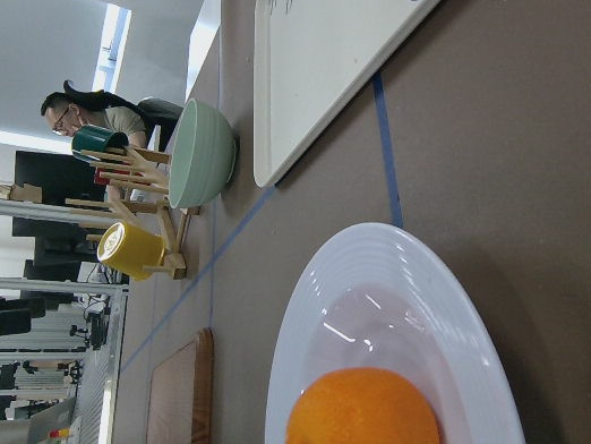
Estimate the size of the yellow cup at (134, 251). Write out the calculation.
Actual size ≈ 9.1 cm
Edge pixels: (103, 236), (159, 263)
Size in the image = √((159 − 103)² + (263 − 236)²) = 62 px
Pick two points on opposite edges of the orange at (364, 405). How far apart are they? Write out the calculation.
Actual size ≈ 6.1 cm
Edge pixels: (294, 405), (429, 405)
Size in the image = 429 − 294 = 135 px
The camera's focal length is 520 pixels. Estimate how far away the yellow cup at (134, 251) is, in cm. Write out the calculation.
Distance from the camera = focal length × actual size / size in the image = 520 × 9.1 / 62 = 76.3 cm
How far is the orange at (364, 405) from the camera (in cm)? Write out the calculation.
Distance from the camera = focal length × actual size / size in the image = 520 × 6.1 / 135 = 23.5 cm
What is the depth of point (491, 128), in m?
0.243
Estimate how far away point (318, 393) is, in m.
0.234
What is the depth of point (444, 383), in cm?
22.8
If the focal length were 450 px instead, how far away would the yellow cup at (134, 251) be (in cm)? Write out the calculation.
Distance from the camera = focal length × actual size / size in the image = 450 × 9.1 / 62 = 66.0 cm
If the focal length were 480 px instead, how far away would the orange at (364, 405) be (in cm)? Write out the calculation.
Distance from the camera = focal length × actual size / size in the image = 480 × 6.1 / 135 = 21.7 cm
